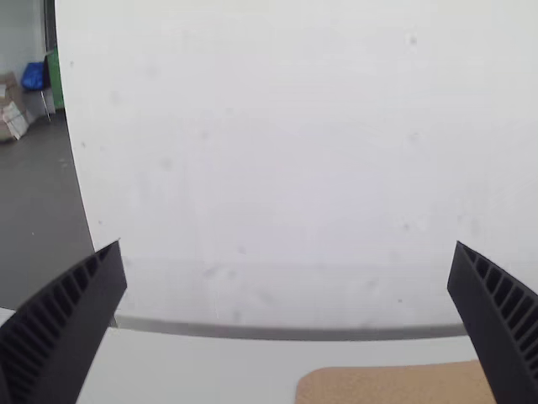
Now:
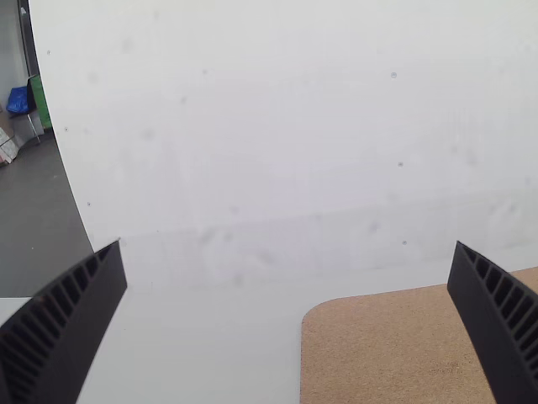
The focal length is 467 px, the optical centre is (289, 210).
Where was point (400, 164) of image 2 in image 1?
[407, 228]
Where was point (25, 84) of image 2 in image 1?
[42, 60]
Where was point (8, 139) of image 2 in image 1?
[19, 114]
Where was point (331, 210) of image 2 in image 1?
[334, 262]
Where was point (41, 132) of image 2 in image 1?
[53, 111]
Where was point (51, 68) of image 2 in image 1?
[74, 81]
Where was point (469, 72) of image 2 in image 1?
[489, 148]
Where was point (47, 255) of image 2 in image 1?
[45, 241]
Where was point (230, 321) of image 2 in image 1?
[229, 375]
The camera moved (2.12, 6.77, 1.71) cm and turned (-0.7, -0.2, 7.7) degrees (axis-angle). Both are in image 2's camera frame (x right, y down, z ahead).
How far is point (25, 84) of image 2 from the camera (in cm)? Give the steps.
Match in image 1: (42, 60)
Lens distortion: too large to triangulate
Depth ≈ 352.8 cm
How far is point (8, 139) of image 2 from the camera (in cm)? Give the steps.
Match in image 1: (19, 114)
Lens distortion: too large to triangulate
Depth ≈ 339.6 cm
